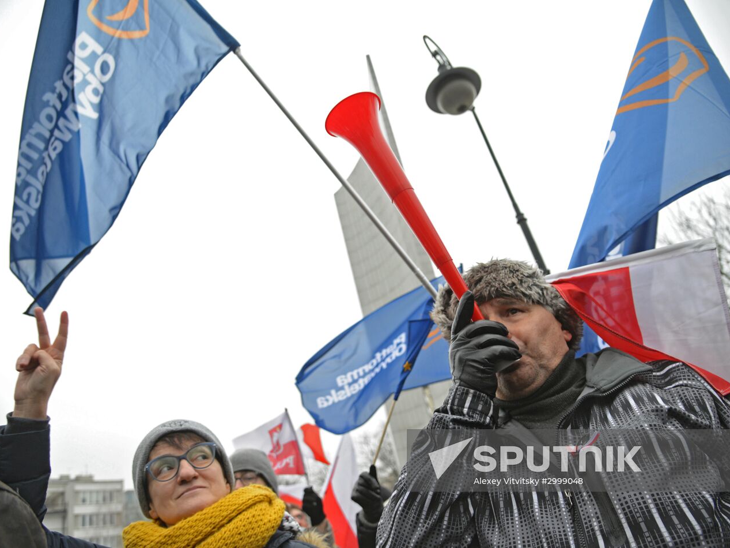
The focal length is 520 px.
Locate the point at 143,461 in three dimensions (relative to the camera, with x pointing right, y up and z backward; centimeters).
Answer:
(-88, -74, -210)

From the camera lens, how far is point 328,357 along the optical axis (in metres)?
5.39

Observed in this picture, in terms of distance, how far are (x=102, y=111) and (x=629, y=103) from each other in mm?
3214

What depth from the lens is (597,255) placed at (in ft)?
9.19

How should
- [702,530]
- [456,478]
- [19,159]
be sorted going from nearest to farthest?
[702,530] → [456,478] → [19,159]

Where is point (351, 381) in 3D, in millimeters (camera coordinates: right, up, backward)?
(-133, -1064, -5181)

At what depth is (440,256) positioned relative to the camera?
76.9 inches

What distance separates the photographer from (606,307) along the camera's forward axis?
2.36m

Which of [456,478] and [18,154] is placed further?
[18,154]

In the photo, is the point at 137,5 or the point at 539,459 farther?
the point at 137,5

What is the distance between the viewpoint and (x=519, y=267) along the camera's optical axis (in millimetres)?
2036

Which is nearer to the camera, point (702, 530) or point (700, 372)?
point (702, 530)

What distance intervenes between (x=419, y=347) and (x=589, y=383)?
255 centimetres

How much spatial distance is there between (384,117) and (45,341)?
5.46m

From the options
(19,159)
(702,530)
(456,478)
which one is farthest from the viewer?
(19,159)

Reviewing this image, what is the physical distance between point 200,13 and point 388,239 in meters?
2.12

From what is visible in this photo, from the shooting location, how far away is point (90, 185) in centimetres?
310

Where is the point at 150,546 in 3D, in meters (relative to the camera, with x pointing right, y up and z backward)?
(-0.75, -0.95, -1.84)

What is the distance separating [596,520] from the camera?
4.47ft

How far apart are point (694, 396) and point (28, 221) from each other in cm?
322

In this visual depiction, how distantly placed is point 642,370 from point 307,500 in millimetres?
3038

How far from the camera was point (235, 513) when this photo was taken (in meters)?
1.90

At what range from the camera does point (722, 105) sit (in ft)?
9.04
